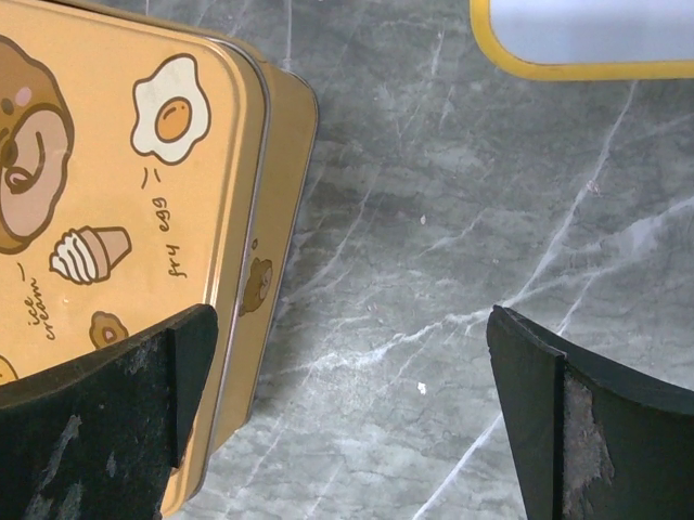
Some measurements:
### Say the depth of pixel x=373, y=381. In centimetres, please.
21.6 centimetres

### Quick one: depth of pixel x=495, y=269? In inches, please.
7.6 inches

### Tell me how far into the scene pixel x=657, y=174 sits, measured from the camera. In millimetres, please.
171 millimetres

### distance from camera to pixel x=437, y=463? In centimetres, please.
21.3 centimetres

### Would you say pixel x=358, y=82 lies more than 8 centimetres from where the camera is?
Yes

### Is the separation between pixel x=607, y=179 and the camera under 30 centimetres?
Yes

